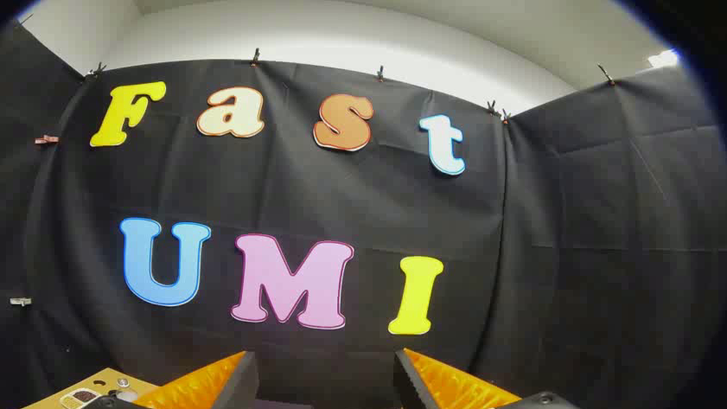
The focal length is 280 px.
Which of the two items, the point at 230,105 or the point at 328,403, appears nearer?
the point at 328,403

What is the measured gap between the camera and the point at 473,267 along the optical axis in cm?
92.1

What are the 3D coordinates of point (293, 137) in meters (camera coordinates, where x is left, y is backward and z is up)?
(0.215, -0.863, 0.248)

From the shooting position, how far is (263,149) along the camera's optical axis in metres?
0.832

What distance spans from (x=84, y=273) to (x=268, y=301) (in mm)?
695

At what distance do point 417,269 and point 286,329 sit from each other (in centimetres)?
45.4

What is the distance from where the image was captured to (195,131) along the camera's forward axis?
790mm

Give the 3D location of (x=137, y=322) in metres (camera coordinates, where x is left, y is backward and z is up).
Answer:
(0.706, -0.604, -0.410)

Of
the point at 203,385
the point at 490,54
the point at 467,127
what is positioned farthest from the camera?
the point at 490,54

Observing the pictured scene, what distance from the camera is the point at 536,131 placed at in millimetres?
1042

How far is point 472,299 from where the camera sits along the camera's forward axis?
2.936 ft

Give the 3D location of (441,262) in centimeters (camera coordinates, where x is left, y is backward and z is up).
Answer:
(-26.0, -89.2, -21.1)

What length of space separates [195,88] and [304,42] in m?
0.504

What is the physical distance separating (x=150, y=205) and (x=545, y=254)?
53.43 inches

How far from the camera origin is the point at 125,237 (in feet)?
2.163

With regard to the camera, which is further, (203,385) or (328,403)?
(328,403)

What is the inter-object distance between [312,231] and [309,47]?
2.898 feet

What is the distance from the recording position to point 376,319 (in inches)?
31.39

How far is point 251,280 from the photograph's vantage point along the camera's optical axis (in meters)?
0.735

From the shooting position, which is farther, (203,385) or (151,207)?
(151,207)

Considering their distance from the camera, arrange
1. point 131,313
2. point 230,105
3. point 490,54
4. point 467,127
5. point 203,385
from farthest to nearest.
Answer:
point 490,54 > point 467,127 > point 230,105 > point 131,313 > point 203,385

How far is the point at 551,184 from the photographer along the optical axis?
3.077 ft

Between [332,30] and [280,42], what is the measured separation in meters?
0.255
